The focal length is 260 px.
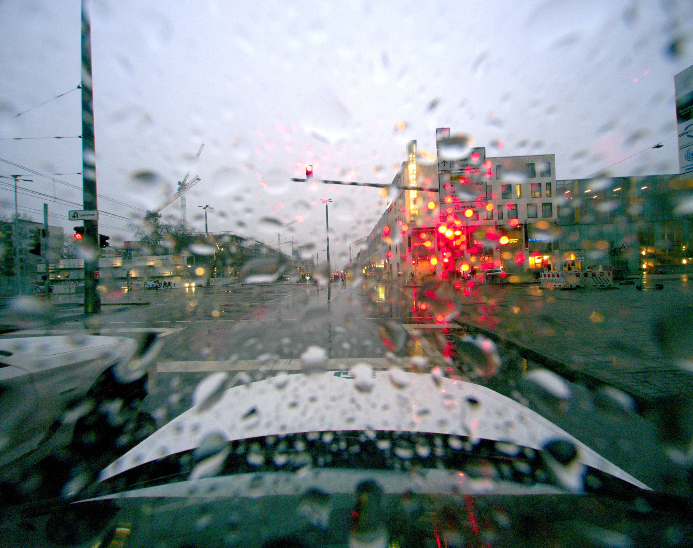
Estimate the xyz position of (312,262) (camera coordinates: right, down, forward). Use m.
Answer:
(-6.09, -1.61, 40.38)

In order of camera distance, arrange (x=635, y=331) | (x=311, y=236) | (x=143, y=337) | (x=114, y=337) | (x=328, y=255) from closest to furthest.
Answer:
1. (x=114, y=337)
2. (x=143, y=337)
3. (x=635, y=331)
4. (x=311, y=236)
5. (x=328, y=255)

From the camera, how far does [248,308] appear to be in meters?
11.6

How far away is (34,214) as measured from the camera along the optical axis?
32.4ft

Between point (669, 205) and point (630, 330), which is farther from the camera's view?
point (669, 205)

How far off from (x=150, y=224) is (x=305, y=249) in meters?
28.2

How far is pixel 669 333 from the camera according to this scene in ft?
16.7

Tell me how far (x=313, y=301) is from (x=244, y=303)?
26.8 meters

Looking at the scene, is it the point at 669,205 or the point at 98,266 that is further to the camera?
the point at 669,205

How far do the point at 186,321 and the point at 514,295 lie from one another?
1487cm

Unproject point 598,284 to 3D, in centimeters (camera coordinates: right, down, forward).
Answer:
(1459, 71, 1530)

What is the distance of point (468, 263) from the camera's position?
45.3m

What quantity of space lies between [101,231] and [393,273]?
5152 cm

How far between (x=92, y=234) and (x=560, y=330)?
16.6m

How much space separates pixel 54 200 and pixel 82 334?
40.8ft

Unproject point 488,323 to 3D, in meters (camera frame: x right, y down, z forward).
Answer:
(3.71, 1.36, 7.00)

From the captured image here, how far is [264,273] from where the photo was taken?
74804 mm

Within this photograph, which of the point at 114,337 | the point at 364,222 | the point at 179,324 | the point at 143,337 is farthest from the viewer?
the point at 364,222

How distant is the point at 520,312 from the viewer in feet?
27.8

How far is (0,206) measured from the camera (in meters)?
9.23

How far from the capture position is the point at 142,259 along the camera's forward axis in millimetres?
67288

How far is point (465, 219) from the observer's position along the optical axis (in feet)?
149

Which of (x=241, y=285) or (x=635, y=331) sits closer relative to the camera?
(x=635, y=331)
